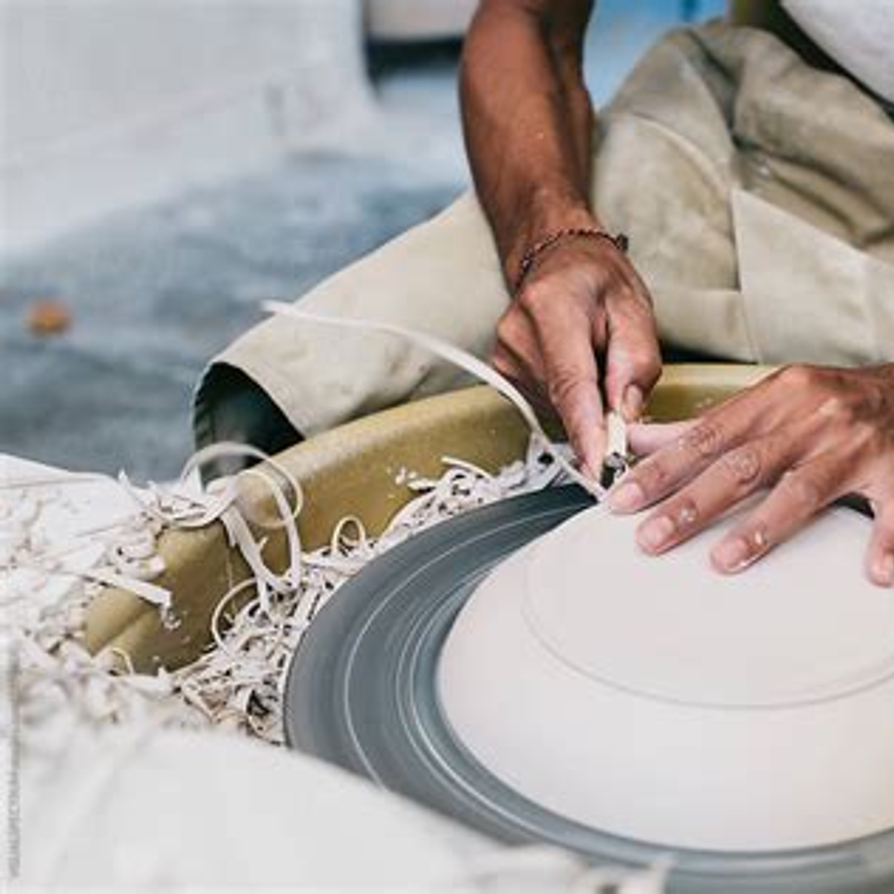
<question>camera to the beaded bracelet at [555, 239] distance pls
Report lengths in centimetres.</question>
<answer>137.3 centimetres</answer>
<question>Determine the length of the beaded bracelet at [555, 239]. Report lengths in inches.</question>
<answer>2.5 inches</answer>
